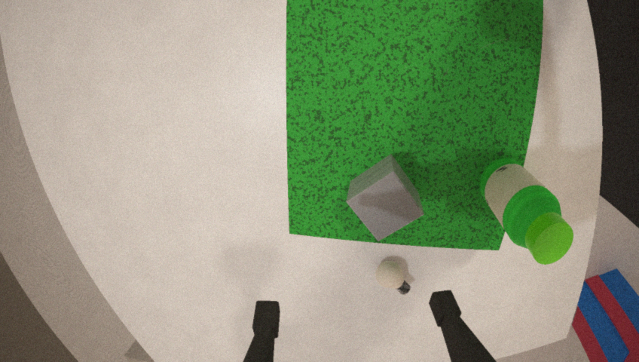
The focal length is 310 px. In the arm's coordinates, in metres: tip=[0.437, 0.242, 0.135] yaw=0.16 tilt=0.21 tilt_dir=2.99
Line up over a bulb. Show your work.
Bulb: at (392, 277)
Spot straight below the gripper: (366, 207)
Gap right in the picture ≈ 0.027 m
Gap up in the picture ≈ -0.077 m
Picture right, in the arm's axes = (cos(yaw), sin(yaw)) = (cos(0.16), sin(0.16)) = (0.987, 0.159)
Picture up, in the arm's axes = (-sin(yaw), cos(yaw)) = (-0.159, 0.987)
Move = gap right × picture right + gap up × picture up = 0.027 × (0.987, 0.159) + (-0.077) × (-0.159, 0.987) = (0.039, -0.072) m
Goal = tip + move = (0.437, 0.242) + (0.039, -0.072) = (0.476, 0.170) m
Length of the move = √(0.039² + (-0.072)²) = 0.082 m
Lined up before moving (within 0.02 m)? 0.082 ≥ 0.02, so no
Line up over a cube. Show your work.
Cube: at (384, 198)
Spot straight below the gripper: (366, 207)
Gap right in the picture ≈ 0.012 m
Gap up in the picture ≈ 0.008 m
Picture right, in the arm's axes = (cos(yaw), sin(yaw)) = (cos(0.16), sin(0.16)) = (0.987, 0.159)
Picture up, in the arm's axes = (-sin(yaw), cos(yaw)) = (-0.159, 0.987)
Move = gap right × picture right + gap up × picture up = 0.012 × (0.987, 0.159) + 0.008 × (-0.159, 0.987) = (0.011, 0.010) m
Goal = tip + move = (0.437, 0.242) + (0.011, 0.010) = (0.448, 0.252) m
Length of the move = √(0.011² + 0.010²) = 0.015 m
Lined up before moving (within 0.02 m)? 0.015 < 0.02, so yes
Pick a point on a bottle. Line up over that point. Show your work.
Bottle: at (526, 210)
Spot straight below the gripper: (366, 207)
Gap right in the picture ≈ 0.103 m
Gap up in the picture ≈ 0.021 m
Picture right, in the arm's axes = (cos(yaw), sin(yaw)) = (cos(0.16), sin(0.16)) = (0.987, 0.159)
Picture up, in the arm's axes = (-sin(yaw), cos(yaw)) = (-0.159, 0.987)
Move = gap right × picture right + gap up × picture up = 0.103 × (0.987, 0.159) + 0.021 × (-0.159, 0.987) = (0.098, 0.037) m
Goal = tip + move = (0.437, 0.242) + (0.098, 0.037) = (0.535, 0.279) m
Length of the move = √(0.098² + 0.037²) = 0.105 m
Lined up before moving (within 0.02 m)? 0.105 ≥ 0.02, so no
